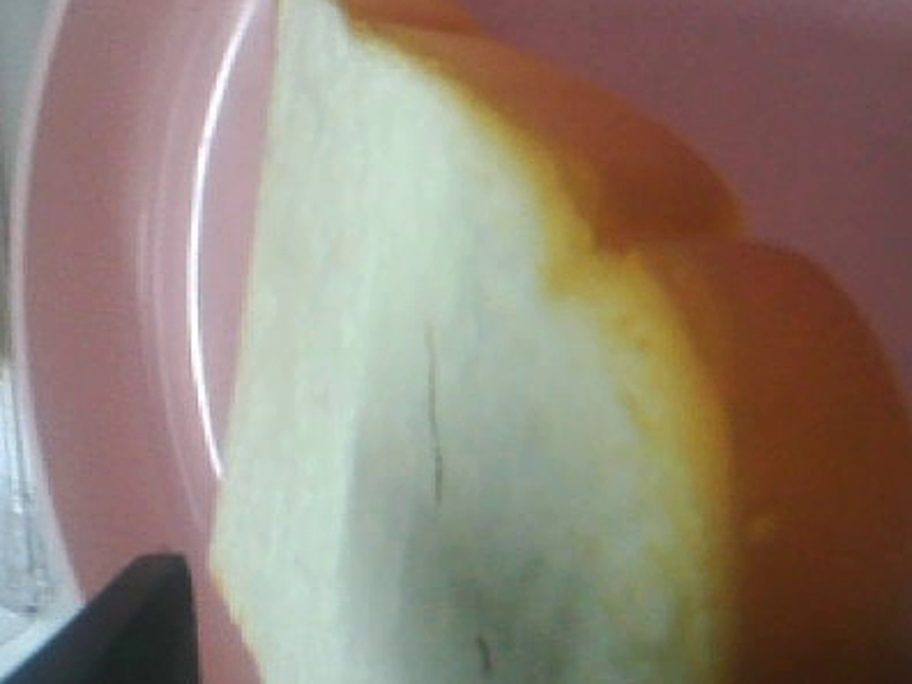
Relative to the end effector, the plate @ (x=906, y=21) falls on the right.
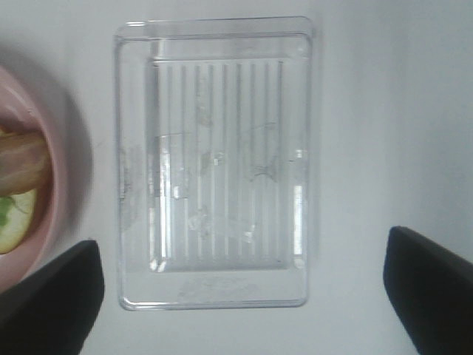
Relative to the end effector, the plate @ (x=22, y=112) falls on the left.
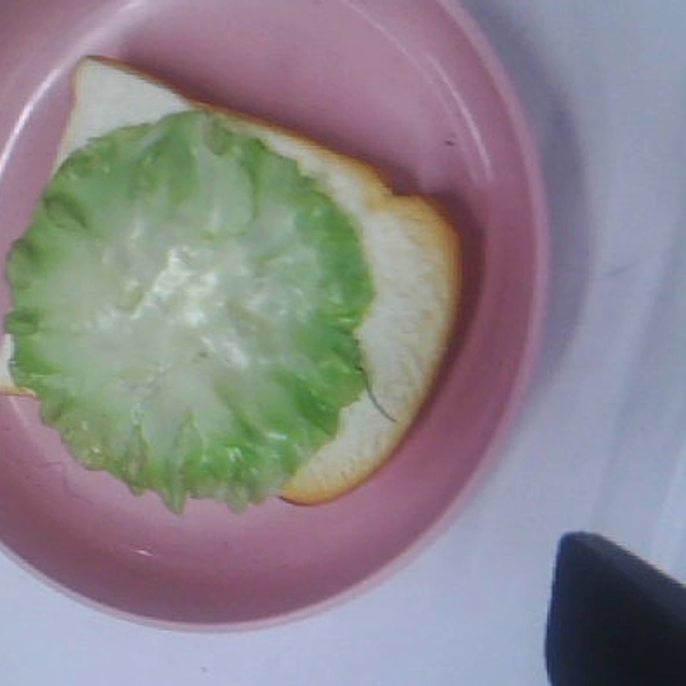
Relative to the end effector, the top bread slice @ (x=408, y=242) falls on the right.
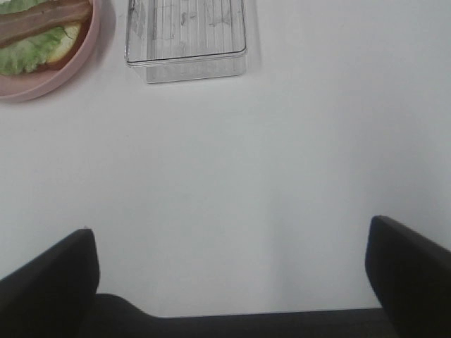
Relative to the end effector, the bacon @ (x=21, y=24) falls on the left.
